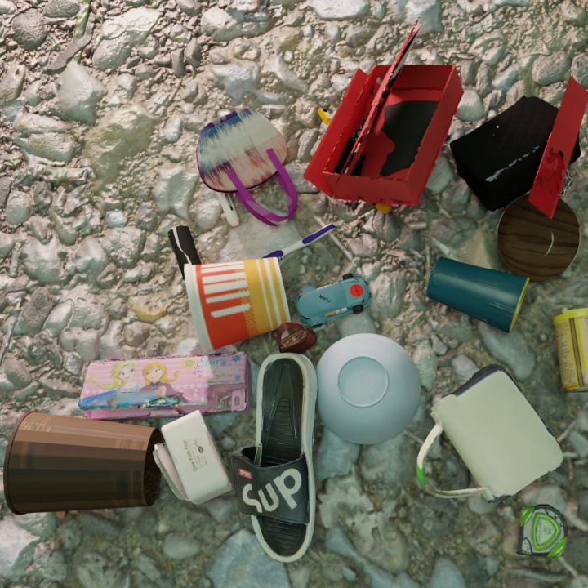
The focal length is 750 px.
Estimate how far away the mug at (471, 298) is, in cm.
99.9
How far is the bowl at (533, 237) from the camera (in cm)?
101.6
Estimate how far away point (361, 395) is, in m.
0.945
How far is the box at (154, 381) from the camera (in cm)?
101.6
